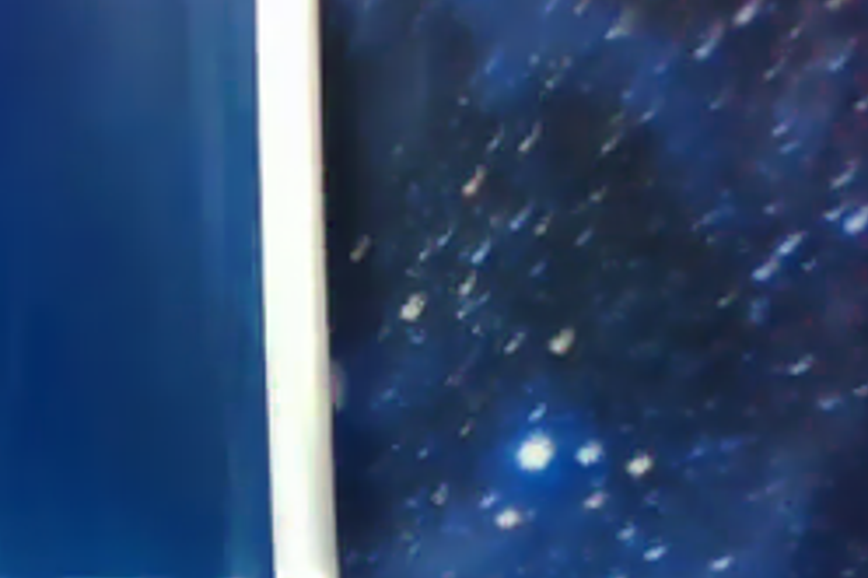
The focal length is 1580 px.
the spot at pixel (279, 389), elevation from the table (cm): 0
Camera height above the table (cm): 26
